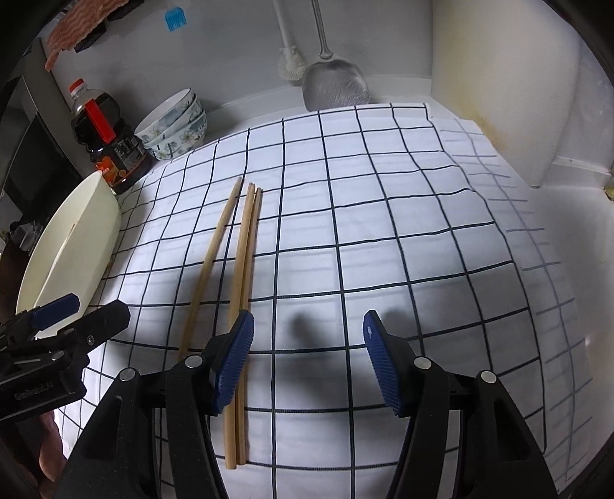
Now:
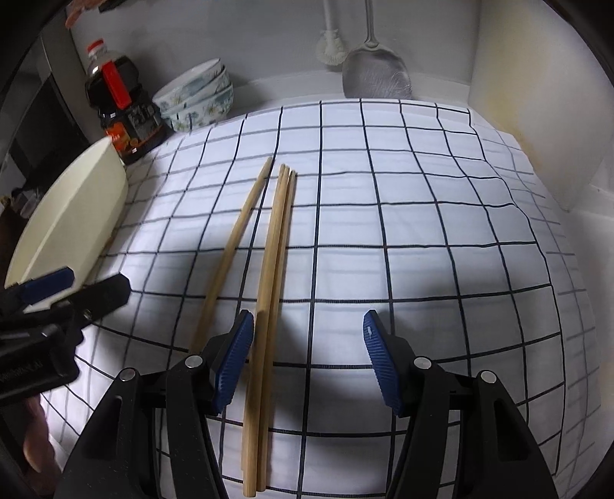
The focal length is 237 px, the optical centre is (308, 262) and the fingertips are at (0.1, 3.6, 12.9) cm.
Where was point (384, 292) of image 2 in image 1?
[336, 285]
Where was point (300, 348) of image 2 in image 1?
[266, 338]
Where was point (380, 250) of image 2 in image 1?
[332, 249]
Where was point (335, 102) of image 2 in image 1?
[296, 117]
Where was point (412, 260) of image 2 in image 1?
[362, 254]
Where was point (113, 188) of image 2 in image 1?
[108, 217]
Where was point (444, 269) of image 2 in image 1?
[394, 259]
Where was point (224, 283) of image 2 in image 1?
[205, 290]
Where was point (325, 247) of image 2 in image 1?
[285, 251]
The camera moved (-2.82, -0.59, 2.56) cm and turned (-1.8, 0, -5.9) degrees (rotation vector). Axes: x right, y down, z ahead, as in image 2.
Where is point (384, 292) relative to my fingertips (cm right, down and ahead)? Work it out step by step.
Same point in image 1: (336, 285)
Lens distortion: small
Corrected for the turn = (336, 285) rotated by (1.8, 0, 5.9) degrees = (334, 280)
Disparity in x = 334 - 384 = -50 px
Pixels from centre = 334 - 308 = 26 px
Depth = (focal length · move right - pixels from centre · move ahead) / disparity = (237 · (-2.82) - 26 · 2.56) / (-50) = (-668.34 - 66.56) / (-50) = -734.9 / (-50) = 14.7 cm
Right of the camera ≈ 4.9 cm
Down from the camera ≈ 2.0 cm
Offset = (right, down, depth) - fingertips = (4.9, 2.0, 14.7) - (0.1, 3.6, 12.9) = (4.8, -1.6, 1.8) cm
Between the fingers? no
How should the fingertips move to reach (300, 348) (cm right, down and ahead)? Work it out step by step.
Same point in image 1: (266, 338)
Lens distortion: small
Corrected for the turn = (266, 338) rotated by (1.8, 0, 5.9) degrees = (259, 325)
Disparity in x = 259 - 300 = -41 px
Pixels from centre = 259 - 308 = -49 px
Depth = (focal length · move right - pixels from centre · move ahead) / disparity = (237 · (-2.82) - (-49) · 2.56) / (-41) = (-668.34 - (-125.44)) / (-41) = -542.9 / (-41) = 13.2 cm
Right of the camera ≈ -0.5 cm
Down from the camera ≈ 5.1 cm
Offset = (right, down, depth) - fingertips = (-0.5, 5.1, 13.2) - (0.1, 3.6, 12.9) = (-0.6, 1.5, 0.3) cm
Between the fingers? maybe
